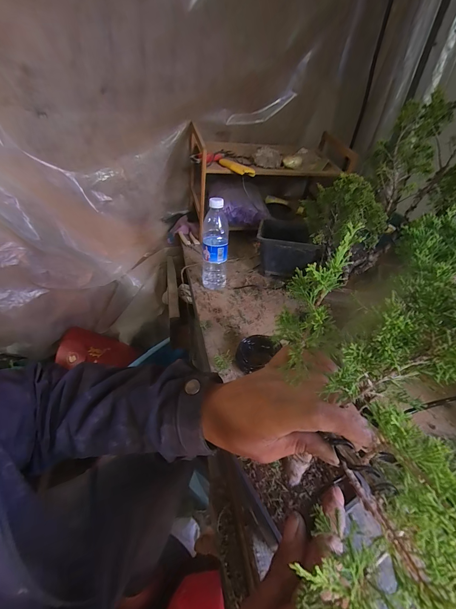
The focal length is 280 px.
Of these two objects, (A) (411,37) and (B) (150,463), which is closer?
(B) (150,463)

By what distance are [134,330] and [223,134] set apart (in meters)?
0.732

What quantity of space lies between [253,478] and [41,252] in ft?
2.572

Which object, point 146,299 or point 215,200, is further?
point 146,299

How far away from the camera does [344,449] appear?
21.1cm

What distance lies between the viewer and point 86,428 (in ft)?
0.921

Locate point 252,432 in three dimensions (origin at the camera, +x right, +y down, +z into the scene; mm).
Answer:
(19, 99, 212)

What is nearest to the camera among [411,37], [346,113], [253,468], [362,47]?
[253,468]

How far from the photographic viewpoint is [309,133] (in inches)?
42.46

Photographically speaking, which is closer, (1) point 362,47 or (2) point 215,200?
(2) point 215,200

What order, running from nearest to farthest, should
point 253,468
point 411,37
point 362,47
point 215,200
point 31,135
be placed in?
point 253,468 < point 215,200 < point 31,135 < point 411,37 < point 362,47

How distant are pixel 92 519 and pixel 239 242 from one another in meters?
0.802

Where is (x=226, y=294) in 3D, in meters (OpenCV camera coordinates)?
(-0.005, -0.025, 0.690)

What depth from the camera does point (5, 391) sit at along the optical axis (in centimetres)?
27.4

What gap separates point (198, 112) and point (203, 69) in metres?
0.104

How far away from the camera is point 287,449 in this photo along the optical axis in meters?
0.228

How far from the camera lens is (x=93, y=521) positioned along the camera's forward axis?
1.395 feet

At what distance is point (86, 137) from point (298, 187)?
76.4 centimetres

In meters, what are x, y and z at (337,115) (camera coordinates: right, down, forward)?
(0.477, -0.819, 1.196)

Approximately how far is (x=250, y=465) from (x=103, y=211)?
32.85 inches

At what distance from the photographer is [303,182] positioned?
1087 millimetres

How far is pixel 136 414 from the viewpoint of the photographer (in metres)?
0.267

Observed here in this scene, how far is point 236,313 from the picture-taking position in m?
0.630
